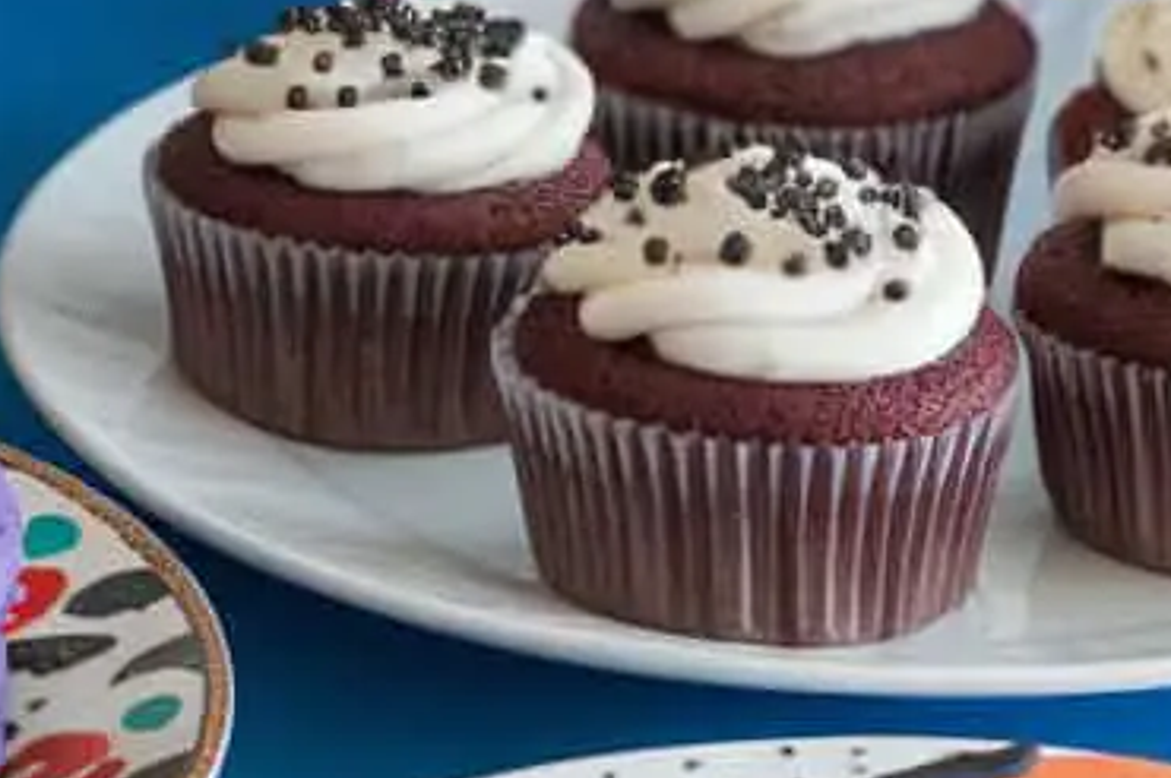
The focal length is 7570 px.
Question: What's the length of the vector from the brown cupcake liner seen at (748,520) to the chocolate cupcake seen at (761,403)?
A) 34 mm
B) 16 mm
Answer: B

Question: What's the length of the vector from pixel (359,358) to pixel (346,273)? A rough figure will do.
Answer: 13 mm.

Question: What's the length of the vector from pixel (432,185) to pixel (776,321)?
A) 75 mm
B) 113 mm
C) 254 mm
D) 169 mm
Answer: A

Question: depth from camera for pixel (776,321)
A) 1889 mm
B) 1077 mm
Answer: B

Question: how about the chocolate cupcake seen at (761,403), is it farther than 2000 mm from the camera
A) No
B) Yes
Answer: A

